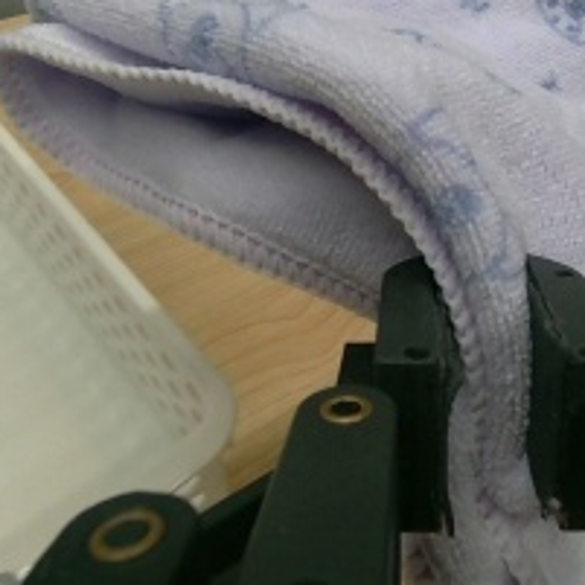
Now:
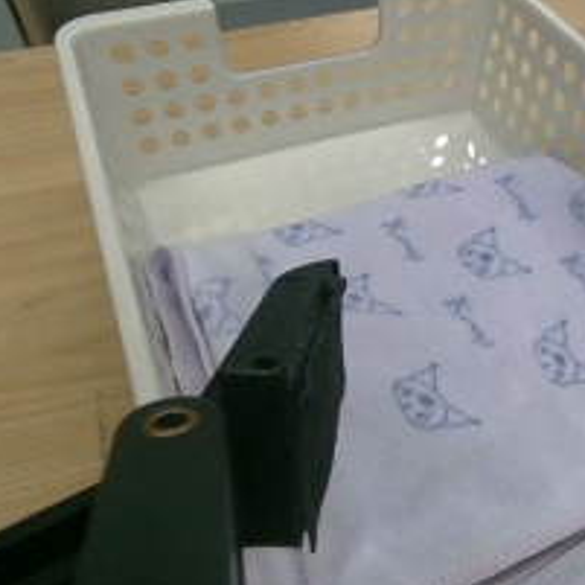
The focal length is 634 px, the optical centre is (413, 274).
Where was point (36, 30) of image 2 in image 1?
out of view
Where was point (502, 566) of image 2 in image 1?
out of view
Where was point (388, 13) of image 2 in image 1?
out of view
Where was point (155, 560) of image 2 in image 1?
on the gripper
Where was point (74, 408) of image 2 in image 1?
out of view
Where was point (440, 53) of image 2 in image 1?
out of view
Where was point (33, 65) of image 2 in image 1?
out of view
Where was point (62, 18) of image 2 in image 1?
out of view
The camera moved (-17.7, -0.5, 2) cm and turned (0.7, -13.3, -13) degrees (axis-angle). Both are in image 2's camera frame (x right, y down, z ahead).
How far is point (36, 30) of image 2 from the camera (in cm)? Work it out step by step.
Same point in image 1: out of view, so can't triangulate
Estimated depth ≈ 119.3 cm
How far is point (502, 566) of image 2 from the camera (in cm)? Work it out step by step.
Same point in image 1: out of view, so can't triangulate
Estimated depth ≈ 18.0 cm
